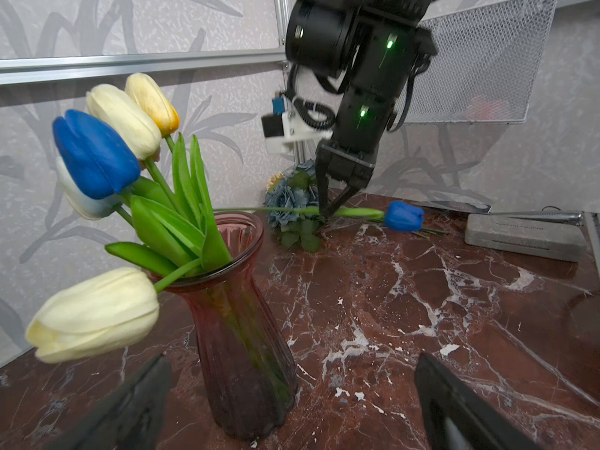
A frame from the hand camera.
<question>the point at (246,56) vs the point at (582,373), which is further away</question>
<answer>The point at (246,56)</answer>
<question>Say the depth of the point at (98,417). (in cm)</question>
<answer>About 6.3 cm</answer>
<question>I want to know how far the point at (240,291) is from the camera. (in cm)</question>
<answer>About 20.6 cm</answer>
